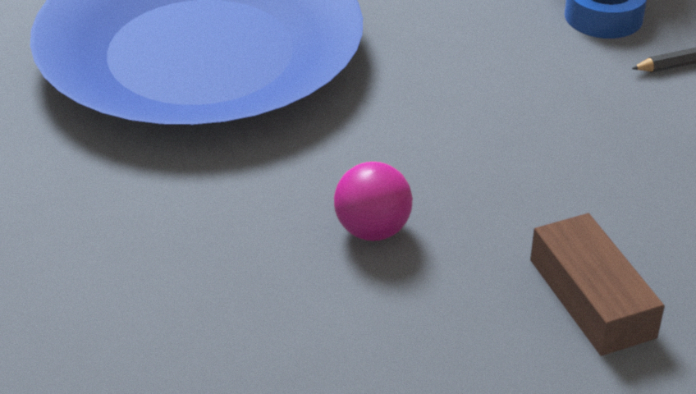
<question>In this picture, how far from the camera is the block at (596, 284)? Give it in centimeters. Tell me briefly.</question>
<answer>About 60 cm from the camera.</answer>
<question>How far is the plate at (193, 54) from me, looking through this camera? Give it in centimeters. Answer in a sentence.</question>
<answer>It's roughly 78 cm from the lens.</answer>
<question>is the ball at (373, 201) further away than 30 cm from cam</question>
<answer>Yes</answer>
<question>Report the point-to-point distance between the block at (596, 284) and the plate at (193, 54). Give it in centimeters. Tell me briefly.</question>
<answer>Roughly 30 cm in a straight line.</answer>
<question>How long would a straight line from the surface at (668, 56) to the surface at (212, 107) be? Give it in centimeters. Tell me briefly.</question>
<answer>Close to 27 cm.</answer>
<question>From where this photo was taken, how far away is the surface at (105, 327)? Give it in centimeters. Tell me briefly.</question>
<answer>Looks like 61 cm.</answer>
